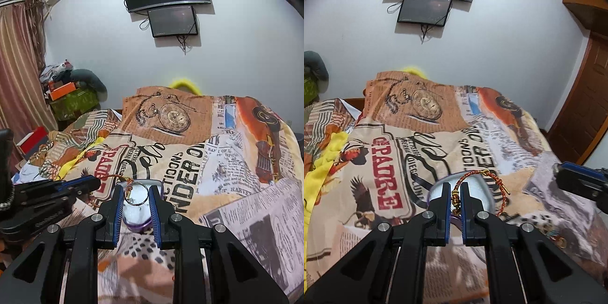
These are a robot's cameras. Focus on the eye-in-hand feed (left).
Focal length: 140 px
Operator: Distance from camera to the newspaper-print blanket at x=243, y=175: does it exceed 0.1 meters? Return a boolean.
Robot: True
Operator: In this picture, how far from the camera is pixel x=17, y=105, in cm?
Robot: Roughly 102.7 centimeters from the viewpoint.
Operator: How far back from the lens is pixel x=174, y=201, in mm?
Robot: Depth: 266 millimeters.
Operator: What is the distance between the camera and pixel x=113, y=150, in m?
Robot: Around 0.385 meters.
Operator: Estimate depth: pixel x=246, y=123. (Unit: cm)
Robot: It's roughly 51.2 centimeters from the lens.
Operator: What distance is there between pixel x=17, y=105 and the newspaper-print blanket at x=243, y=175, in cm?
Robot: My estimate is 193.3 centimeters.
